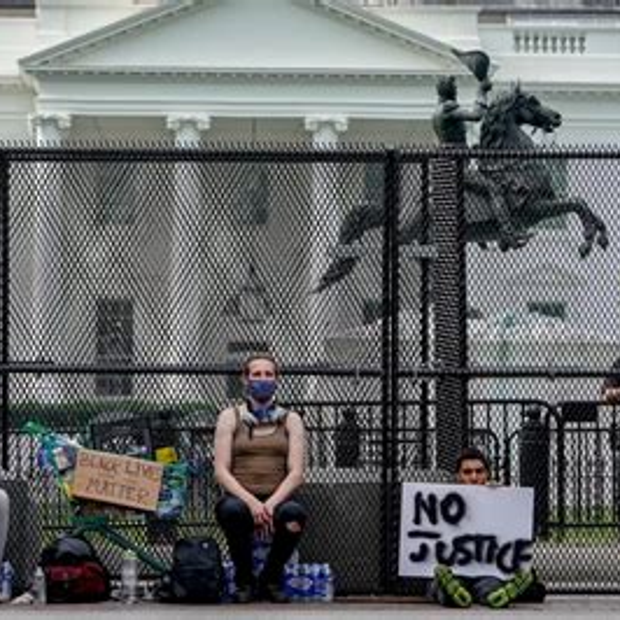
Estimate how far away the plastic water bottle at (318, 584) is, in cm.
2135.9
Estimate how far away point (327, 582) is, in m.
21.391
